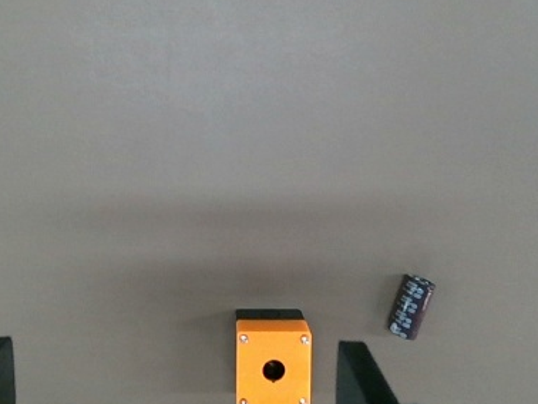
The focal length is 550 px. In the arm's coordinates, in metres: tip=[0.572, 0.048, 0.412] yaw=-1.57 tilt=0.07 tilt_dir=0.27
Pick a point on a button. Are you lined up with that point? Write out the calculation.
Button: at (271, 364)
Where the gripper would land: (210, 192)
Error right in the picture ≈ 0.059 m
Error up in the picture ≈ -0.169 m
Picture right, in the arm's axes = (cos(yaw), sin(yaw)) = (cos(-1.57), sin(-1.57)) = (0.001, -1.000)
Picture up, in the arm's axes = (-sin(yaw), cos(yaw)) = (1.000, 0.001)
Move = error right * picture right + error up * picture up = 0.059 * (0.001, -1.000) + (-0.169) * (1.000, 0.001) = (-0.169, -0.059) m
Goal = tip + move = (0.572, 0.048) + (-0.169, -0.059) = (0.403, -0.011) m
Distance to move = sqrt((-0.169)^2 + (-0.059)^2) = 0.179 m
Lined up (within 0.02 m)? 0.179 >= 0.02, so no
